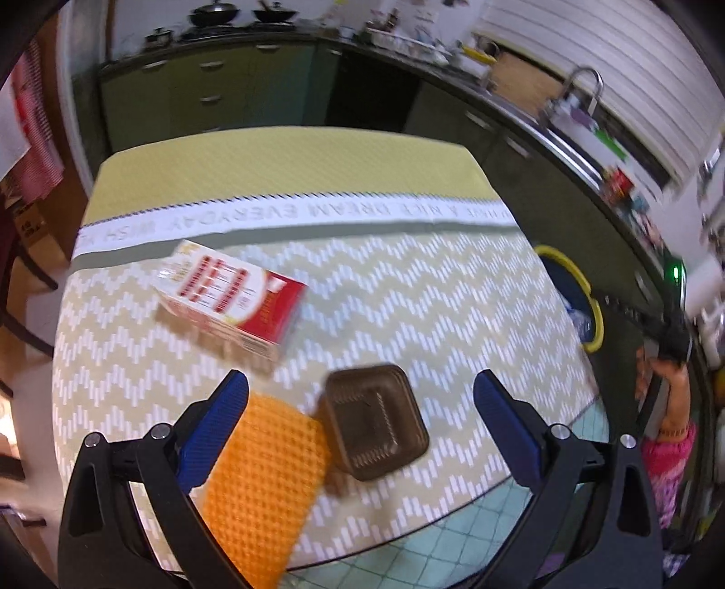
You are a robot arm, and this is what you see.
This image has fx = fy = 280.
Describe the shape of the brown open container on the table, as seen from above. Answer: square with rounded corners
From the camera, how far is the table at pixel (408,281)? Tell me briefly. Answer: Looks like 27.0 cm.
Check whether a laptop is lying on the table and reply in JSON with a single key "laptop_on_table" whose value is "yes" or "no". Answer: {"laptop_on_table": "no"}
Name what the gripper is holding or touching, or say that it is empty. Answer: nothing, it is empty
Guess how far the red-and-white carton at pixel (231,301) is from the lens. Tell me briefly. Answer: Roughly 17.7 cm.
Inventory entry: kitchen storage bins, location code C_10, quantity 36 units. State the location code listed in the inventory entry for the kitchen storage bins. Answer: C_10
